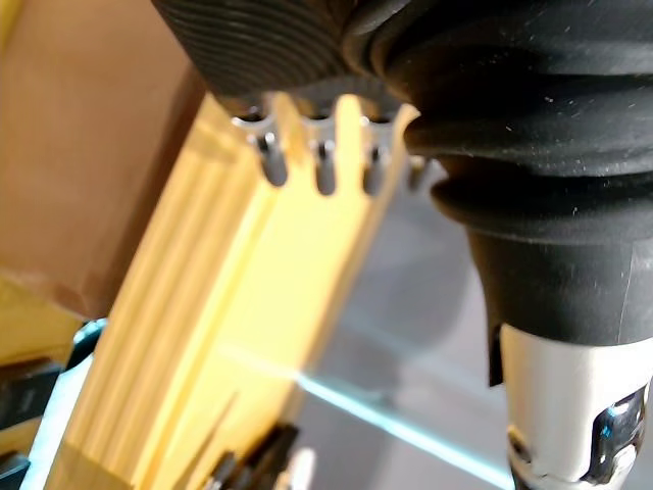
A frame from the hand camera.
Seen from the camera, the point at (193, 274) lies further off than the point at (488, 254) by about 0.112 m.
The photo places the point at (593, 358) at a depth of 0.058 m.
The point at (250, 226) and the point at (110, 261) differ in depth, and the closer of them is the point at (250, 226).
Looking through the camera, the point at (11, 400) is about 0.591 m away.
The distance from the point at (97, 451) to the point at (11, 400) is 0.657 m.
